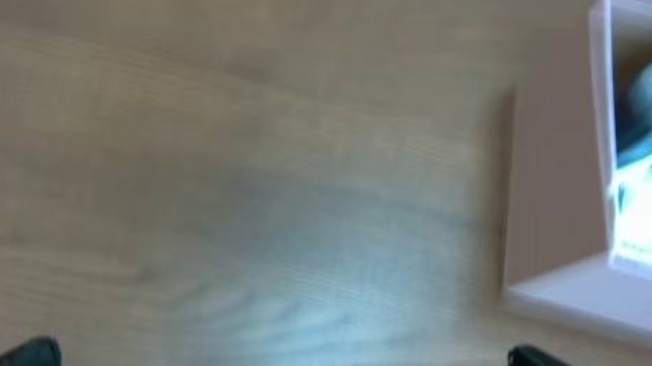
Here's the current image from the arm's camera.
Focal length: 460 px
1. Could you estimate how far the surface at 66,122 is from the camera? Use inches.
Around 12.4 in
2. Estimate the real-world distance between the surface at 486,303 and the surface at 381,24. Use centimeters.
Around 24.8 cm
